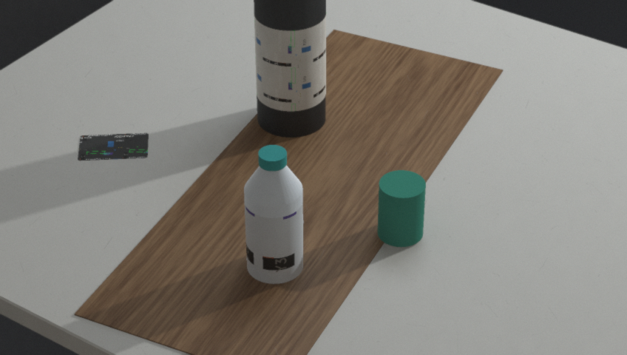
Input: the depth at the bottle at (273, 219)?
Output: I'd estimate 150 cm.
Input: What is the distance between the camera and the card at (113, 146)?
Output: Somewhere near 177 cm.
Input: Give the depth of the cylinder at (401, 208) relative to the camera.
Output: That's 157 cm.
